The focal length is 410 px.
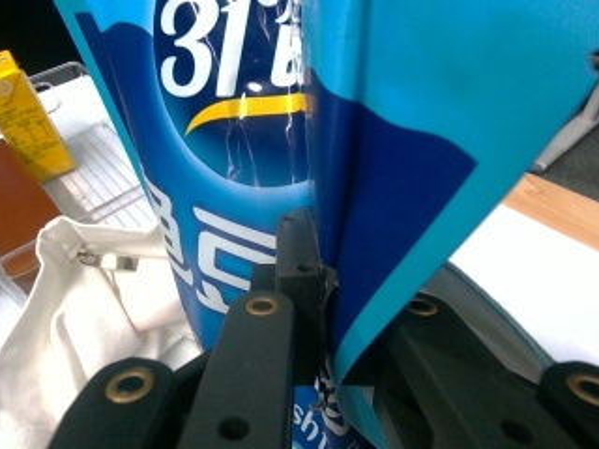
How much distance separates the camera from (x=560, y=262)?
0.306 meters

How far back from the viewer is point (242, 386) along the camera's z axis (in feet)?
0.176

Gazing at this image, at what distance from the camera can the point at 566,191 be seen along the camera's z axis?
0.388m

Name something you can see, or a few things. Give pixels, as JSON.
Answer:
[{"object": "blue bag", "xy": [255, 141]}]

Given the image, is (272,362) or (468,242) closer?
(272,362)

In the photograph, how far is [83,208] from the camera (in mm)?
373

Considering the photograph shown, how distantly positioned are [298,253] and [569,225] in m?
0.356

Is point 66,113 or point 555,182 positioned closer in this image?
point 66,113

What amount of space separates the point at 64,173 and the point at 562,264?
455 mm

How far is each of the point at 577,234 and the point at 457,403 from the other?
36.4cm

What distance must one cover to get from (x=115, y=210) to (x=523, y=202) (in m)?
0.371

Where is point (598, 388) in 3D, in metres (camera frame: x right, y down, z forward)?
(0.040, 0.022, 0.057)

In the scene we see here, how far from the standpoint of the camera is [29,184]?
306mm

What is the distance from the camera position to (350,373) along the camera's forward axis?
0.084m

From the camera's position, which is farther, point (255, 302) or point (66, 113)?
point (66, 113)

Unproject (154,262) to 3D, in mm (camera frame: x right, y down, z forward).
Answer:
(-89, 24, 245)

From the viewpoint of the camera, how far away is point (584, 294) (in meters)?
0.286

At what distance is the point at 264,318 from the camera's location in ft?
0.225
